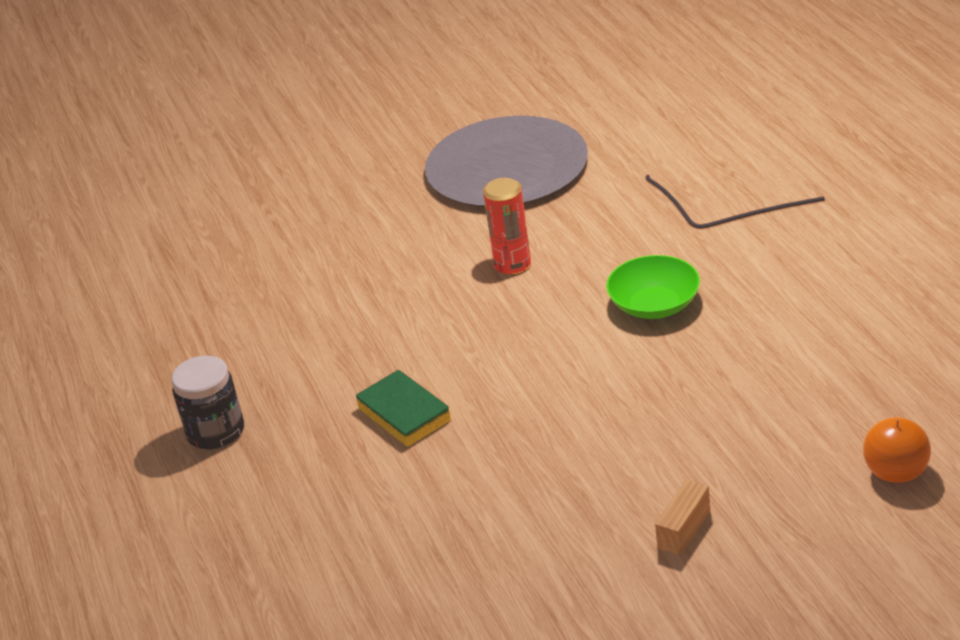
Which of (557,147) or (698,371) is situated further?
(557,147)

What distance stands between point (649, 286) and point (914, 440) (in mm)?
506

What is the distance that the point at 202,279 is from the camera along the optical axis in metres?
2.526

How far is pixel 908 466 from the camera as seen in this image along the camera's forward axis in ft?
6.489

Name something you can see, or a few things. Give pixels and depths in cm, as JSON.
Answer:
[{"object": "sponge", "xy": [403, 407], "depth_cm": 220.2}]

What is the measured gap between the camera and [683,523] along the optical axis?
77.03 inches

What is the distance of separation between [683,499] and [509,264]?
0.554 meters

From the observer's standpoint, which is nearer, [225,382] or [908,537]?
[908,537]

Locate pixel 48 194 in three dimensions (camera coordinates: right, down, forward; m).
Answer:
(-0.689, -0.200, 2.767)

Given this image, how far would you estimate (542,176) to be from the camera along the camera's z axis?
2.619 m

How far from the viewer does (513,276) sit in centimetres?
243.5

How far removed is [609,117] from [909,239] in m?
0.562

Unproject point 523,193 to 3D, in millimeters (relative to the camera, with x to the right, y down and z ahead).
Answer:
(65, -188, 2578)

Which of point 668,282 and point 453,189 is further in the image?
point 453,189

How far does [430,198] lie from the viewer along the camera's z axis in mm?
2618

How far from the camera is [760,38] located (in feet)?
9.422

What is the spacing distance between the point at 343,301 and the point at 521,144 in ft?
1.446

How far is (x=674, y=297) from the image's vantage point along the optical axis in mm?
2344
